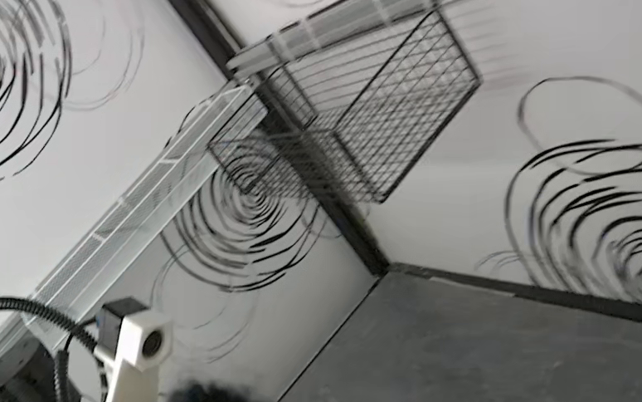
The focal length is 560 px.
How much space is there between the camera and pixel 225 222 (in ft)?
3.076

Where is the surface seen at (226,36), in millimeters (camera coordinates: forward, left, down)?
(889, 152, -235)

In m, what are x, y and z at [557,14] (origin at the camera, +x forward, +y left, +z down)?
(0.605, -0.191, -0.148)

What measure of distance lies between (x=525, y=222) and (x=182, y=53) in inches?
20.50

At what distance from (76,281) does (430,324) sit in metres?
0.515

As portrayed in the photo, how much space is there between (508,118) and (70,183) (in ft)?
1.873

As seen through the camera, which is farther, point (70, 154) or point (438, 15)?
point (70, 154)

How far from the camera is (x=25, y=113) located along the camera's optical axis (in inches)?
29.74

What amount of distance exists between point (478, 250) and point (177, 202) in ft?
1.410

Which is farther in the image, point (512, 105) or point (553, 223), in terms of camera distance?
point (553, 223)

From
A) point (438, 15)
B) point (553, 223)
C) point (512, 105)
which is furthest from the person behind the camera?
point (553, 223)

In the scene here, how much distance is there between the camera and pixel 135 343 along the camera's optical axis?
35.5cm

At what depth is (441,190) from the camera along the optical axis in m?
0.873

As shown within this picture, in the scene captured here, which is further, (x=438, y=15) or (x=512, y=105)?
(x=512, y=105)

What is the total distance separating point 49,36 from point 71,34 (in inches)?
1.33

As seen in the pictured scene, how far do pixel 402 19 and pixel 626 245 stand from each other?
0.339 metres

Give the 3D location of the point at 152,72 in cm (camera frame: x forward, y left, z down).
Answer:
(85.9, 26.4, -18.9)

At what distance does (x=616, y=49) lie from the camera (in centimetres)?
59.8

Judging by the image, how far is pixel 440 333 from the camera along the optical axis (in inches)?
33.88

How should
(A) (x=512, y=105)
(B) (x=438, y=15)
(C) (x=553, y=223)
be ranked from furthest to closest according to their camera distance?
1. (C) (x=553, y=223)
2. (A) (x=512, y=105)
3. (B) (x=438, y=15)

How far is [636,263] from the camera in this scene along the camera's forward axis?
0.740m

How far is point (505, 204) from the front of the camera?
81.0 centimetres

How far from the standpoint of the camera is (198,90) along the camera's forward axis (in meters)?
0.899
